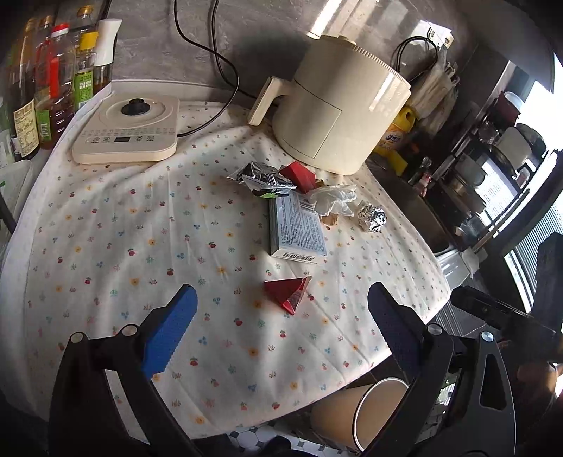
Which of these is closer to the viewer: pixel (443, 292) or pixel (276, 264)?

pixel (276, 264)

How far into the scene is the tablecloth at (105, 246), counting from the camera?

approx. 16 centimetres

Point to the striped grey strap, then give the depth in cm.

no striped grey strap visible

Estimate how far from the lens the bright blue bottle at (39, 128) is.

no bright blue bottle in view

